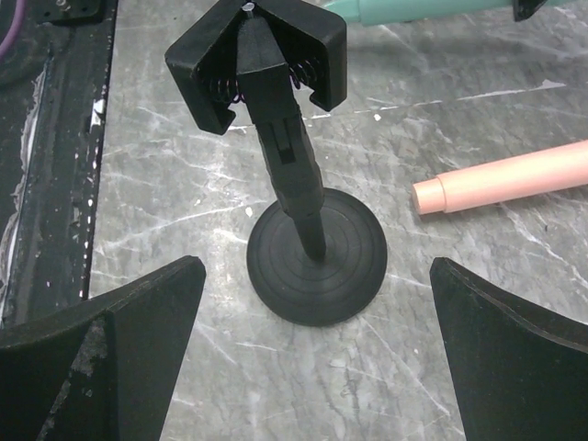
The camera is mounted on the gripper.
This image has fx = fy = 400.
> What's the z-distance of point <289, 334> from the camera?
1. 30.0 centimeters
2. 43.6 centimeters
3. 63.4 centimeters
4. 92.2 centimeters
1. 30.0 centimeters
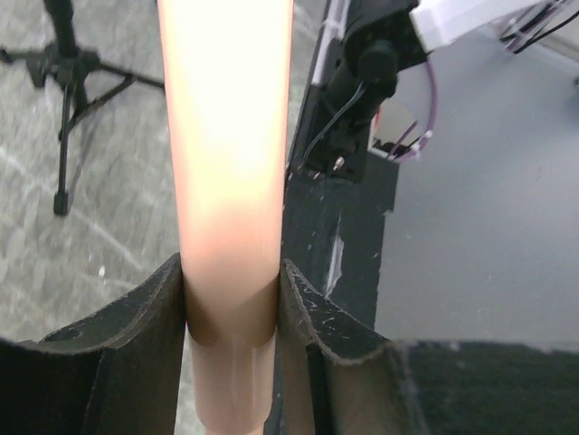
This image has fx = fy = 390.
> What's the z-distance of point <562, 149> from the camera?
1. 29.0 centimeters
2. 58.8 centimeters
2. 58.8 centimeters
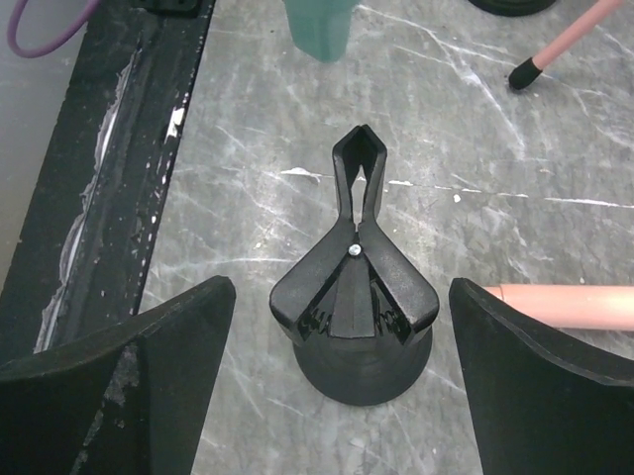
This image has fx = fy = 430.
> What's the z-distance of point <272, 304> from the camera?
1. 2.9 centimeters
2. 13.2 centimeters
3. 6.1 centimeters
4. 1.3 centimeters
2. 13.2 centimeters
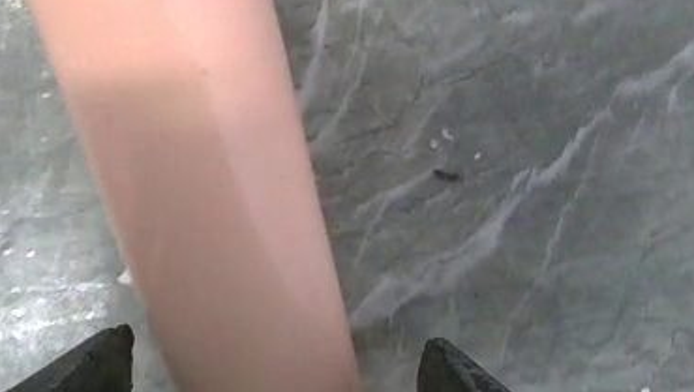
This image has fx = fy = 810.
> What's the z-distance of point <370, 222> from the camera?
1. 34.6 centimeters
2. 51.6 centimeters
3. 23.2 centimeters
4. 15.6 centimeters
4. 15.6 centimeters
